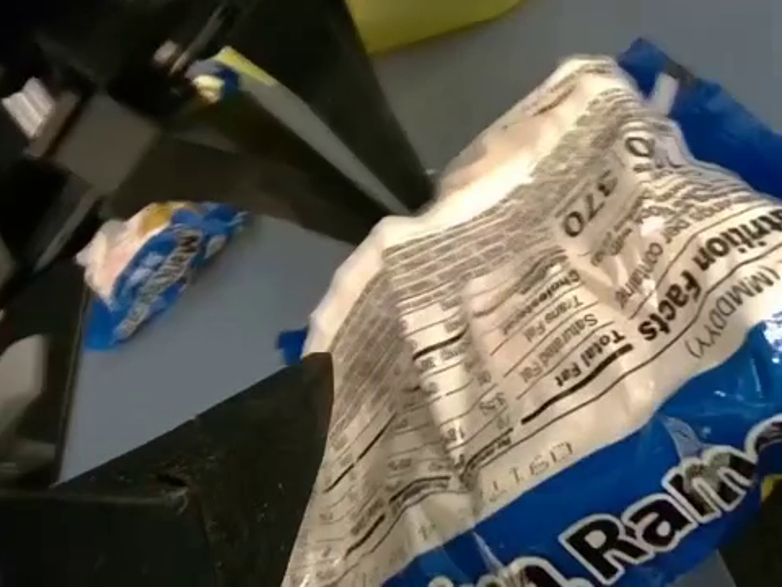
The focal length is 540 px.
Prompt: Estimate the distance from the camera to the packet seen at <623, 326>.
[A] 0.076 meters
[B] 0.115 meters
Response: A

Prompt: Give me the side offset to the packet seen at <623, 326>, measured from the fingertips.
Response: 0.013 meters to the right

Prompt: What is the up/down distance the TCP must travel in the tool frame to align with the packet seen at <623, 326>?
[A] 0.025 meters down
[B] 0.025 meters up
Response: B

